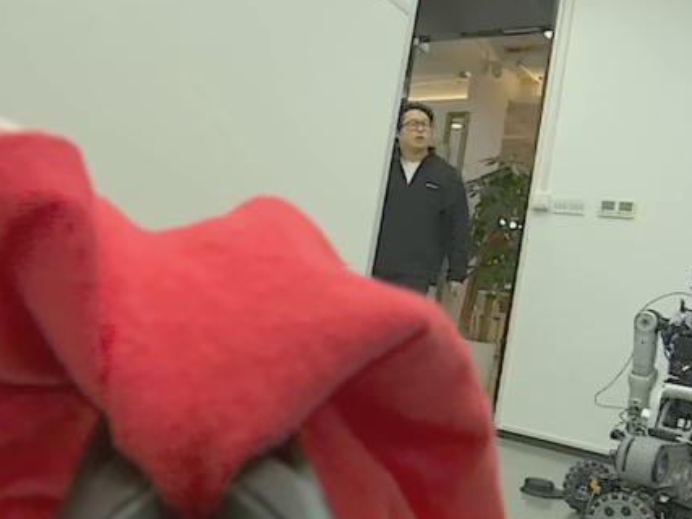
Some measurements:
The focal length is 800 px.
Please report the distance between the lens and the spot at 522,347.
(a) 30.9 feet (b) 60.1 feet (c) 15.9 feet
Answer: (c)
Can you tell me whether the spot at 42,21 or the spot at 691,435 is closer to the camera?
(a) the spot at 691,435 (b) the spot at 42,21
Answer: (b)
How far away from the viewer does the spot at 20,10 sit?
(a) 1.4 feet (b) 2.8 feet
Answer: (b)
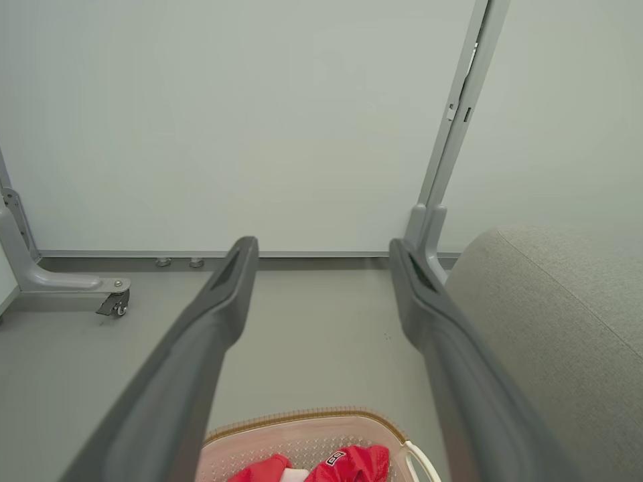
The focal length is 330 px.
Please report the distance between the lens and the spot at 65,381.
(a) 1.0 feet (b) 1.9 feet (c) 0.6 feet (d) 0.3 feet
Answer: (b)
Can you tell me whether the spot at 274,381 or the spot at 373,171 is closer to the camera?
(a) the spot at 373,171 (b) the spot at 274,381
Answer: (b)
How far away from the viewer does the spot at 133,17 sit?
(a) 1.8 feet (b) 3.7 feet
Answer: (a)
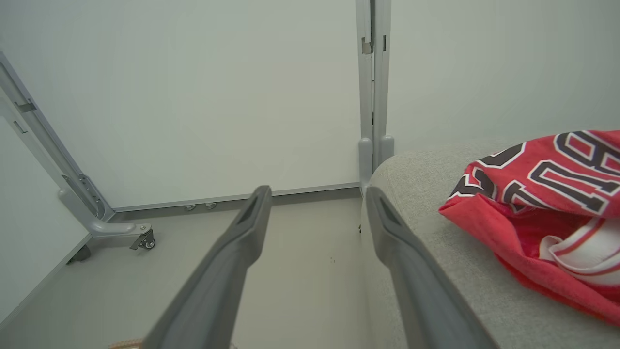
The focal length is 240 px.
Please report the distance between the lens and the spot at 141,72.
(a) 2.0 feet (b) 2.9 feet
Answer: (a)
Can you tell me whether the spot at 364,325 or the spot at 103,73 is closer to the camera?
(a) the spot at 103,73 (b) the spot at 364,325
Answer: (b)
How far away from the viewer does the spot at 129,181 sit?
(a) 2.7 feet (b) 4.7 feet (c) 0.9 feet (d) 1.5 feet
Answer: (a)
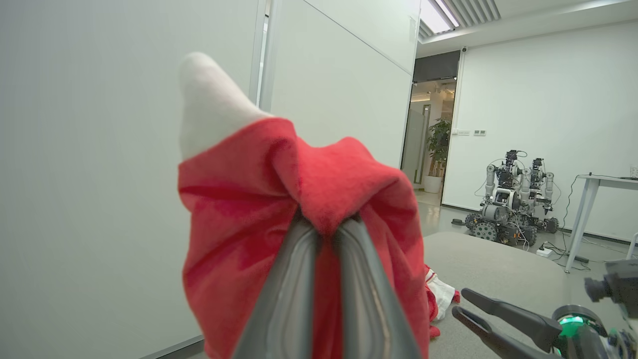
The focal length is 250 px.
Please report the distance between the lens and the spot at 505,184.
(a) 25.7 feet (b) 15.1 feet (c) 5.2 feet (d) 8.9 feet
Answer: (d)
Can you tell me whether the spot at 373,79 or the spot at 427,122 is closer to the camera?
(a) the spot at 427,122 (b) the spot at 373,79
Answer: (b)
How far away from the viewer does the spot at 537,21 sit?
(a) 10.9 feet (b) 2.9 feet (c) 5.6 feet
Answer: (a)
